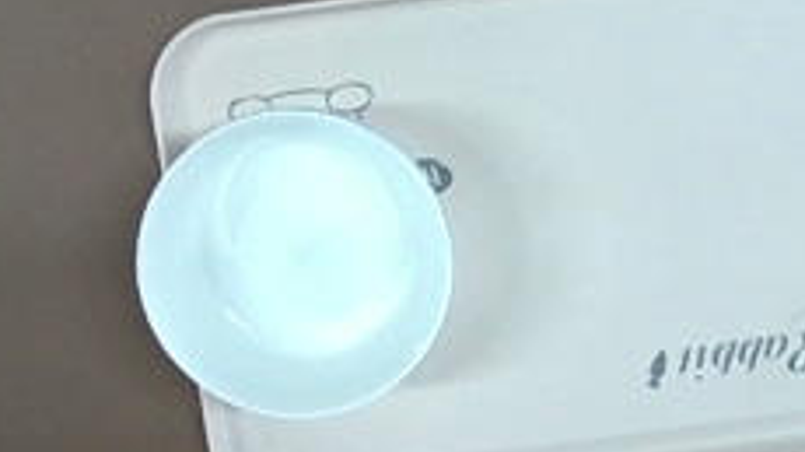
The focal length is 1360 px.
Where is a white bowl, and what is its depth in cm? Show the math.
Position in the image: (295, 250)
Edges: (138, 264), (449, 264)
Size in pixels = 449 − 138 = 311 px
Physical size ≈ 11.9 cm
Distance from the camera = focal length × physical size / size in pixels = 1360 × 11.9 / 311 = 52.0 cm
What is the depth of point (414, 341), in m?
0.525
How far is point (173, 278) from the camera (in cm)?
52.9
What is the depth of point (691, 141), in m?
0.564
